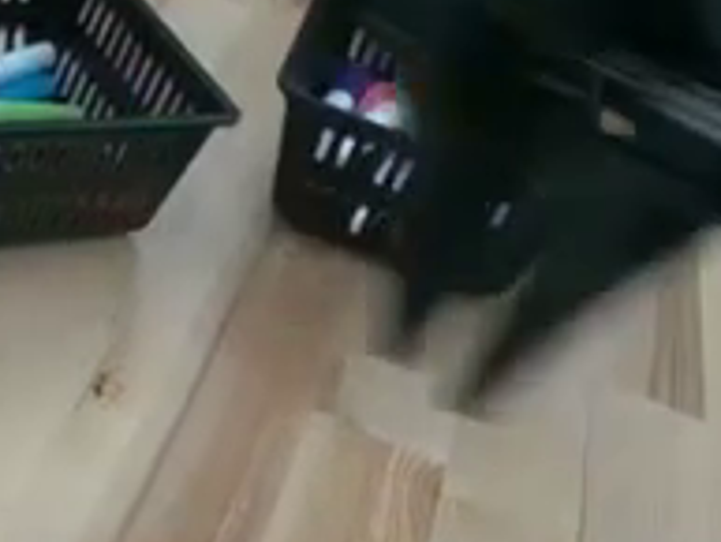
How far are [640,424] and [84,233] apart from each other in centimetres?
19.5

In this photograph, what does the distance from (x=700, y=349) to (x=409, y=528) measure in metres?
0.179

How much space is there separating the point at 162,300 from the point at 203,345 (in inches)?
0.83

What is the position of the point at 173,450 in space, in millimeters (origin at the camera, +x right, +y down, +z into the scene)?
(-51, 49, 326)

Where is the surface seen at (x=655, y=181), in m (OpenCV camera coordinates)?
(0.053, -0.016, 0.230)

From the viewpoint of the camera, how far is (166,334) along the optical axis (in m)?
0.362

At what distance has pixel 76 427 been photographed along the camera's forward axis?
12.57 inches

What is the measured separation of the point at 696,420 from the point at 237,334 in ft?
0.551

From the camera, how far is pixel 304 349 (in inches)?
15.00

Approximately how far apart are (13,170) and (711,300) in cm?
28.9

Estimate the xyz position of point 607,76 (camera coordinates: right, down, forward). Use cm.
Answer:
(4.5, -3.5, 23.4)

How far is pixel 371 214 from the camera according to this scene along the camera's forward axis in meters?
0.420

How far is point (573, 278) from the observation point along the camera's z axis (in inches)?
10.30

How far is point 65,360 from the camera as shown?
0.337m

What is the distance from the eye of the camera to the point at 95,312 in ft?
1.174

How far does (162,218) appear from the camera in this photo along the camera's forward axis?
40.7 cm

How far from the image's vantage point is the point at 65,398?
32.6 centimetres

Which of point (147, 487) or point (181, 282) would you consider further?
point (181, 282)

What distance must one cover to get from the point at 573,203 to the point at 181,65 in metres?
0.179
